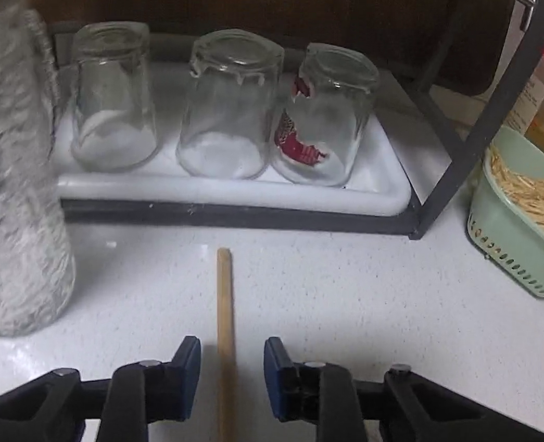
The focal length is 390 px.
Q: How far is the spot at (260, 364) located from the spot at (359, 435), in m?
A: about 0.128 m
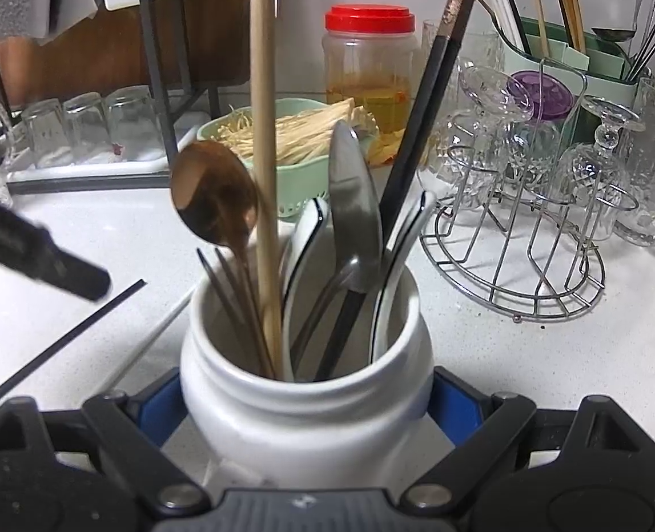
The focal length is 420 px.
Q: How far is the spot at (188, 32) located from the spot at (125, 224), in m?
A: about 0.220 m
